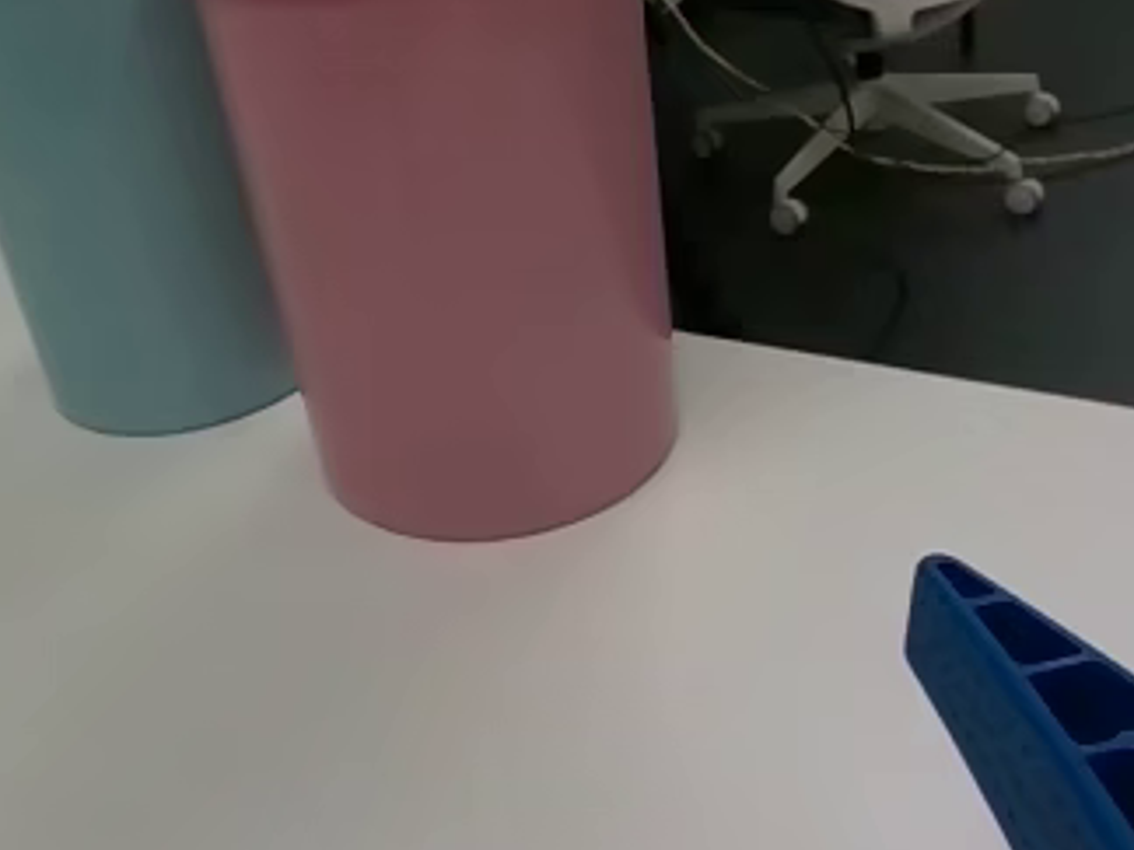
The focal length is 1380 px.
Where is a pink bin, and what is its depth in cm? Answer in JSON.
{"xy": [449, 162], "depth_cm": 44.3}
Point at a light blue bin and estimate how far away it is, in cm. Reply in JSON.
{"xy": [82, 78], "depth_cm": 54.7}
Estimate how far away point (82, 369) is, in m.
0.618
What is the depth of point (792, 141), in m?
2.882
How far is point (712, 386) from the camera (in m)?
0.576
